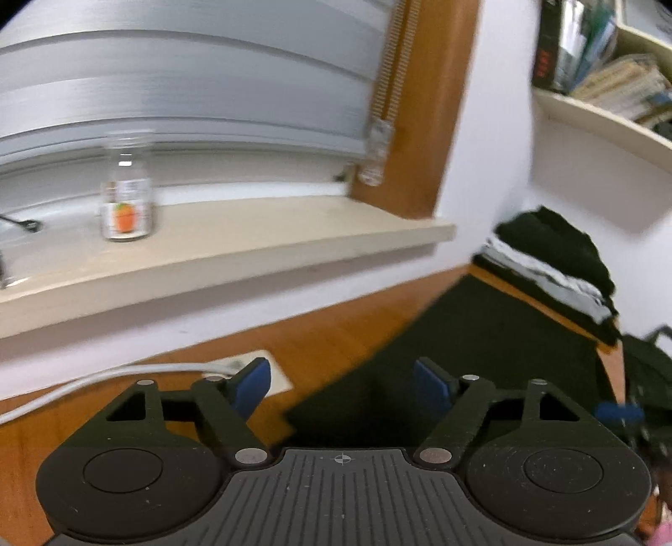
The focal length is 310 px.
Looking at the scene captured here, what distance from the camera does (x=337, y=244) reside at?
1.000ft

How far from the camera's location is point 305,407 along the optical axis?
249mm

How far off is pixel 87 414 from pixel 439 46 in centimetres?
54.2

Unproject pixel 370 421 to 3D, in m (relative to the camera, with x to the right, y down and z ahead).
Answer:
(0.021, 0.111, 0.239)

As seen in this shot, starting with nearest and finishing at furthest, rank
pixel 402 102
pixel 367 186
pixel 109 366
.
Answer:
pixel 109 366 < pixel 402 102 < pixel 367 186

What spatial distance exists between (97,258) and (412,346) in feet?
1.046

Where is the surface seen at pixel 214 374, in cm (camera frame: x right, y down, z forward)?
(-11.5, 8.0, 25.7)

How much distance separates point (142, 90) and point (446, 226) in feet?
1.397

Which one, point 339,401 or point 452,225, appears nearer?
point 339,401

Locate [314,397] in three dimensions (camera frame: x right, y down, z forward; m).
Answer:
(-0.026, 0.098, 0.262)

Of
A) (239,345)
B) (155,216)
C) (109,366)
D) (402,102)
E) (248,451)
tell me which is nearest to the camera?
(248,451)

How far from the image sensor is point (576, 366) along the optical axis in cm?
35.2

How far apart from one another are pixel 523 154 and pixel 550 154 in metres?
0.186

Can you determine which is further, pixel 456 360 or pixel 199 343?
pixel 456 360

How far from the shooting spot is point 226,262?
0.743 feet

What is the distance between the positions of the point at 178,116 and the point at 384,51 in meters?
0.284

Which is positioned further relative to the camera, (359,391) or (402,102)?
(402,102)

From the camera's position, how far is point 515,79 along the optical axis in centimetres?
48.3

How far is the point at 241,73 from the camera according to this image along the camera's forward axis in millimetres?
247

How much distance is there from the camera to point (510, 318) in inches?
16.97

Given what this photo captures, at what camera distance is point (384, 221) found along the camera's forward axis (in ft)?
1.260

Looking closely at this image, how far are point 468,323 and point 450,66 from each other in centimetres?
34.7

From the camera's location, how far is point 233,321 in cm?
30.9
